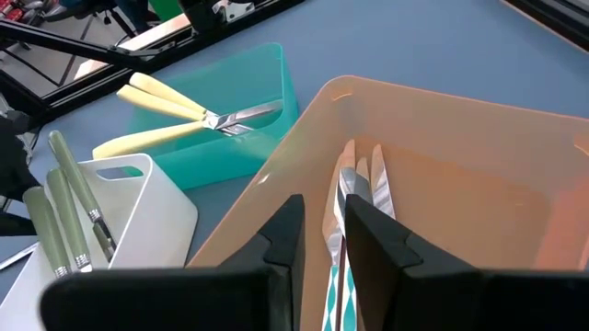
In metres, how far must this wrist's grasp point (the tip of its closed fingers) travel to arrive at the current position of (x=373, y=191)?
0.154

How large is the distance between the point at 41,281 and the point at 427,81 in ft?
1.343

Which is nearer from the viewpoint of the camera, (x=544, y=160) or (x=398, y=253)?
(x=398, y=253)

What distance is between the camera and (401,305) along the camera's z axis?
63 millimetres

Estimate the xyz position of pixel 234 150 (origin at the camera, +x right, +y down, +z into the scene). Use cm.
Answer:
(-5.6, -1.3, 28.5)

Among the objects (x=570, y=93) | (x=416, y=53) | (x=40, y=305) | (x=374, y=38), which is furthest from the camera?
(x=374, y=38)

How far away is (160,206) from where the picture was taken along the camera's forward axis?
24.7 centimetres

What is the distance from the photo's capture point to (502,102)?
26.5cm

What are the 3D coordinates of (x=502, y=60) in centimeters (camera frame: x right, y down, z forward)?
(20.5, -10.2, 29.1)

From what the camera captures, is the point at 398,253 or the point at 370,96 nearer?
the point at 398,253

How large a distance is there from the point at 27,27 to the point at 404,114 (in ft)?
1.908

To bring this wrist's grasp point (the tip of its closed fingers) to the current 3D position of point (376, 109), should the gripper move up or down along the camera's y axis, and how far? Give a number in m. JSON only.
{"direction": "up", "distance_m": 0.066}

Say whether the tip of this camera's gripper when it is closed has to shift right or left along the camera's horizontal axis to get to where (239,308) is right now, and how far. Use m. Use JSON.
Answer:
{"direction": "left", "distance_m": 0.017}

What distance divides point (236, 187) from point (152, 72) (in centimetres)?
34.2

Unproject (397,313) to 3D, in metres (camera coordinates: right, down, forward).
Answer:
(0.023, 0.032, 0.065)

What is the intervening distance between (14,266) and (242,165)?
1.051 feet

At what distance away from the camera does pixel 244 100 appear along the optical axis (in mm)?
359

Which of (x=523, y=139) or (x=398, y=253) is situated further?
(x=523, y=139)

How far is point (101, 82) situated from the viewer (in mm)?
542

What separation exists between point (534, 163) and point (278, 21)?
40.3 centimetres

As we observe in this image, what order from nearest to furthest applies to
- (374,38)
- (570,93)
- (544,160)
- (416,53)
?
(544,160) < (570,93) < (416,53) < (374,38)

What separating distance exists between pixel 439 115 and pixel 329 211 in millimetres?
115

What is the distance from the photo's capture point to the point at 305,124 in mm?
249

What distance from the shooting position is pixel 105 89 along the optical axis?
1.776 ft

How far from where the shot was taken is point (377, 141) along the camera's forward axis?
0.282m

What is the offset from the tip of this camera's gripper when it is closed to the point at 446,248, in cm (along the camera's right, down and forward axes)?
(9.8, 4.1, 10.2)

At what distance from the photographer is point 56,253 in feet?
0.873
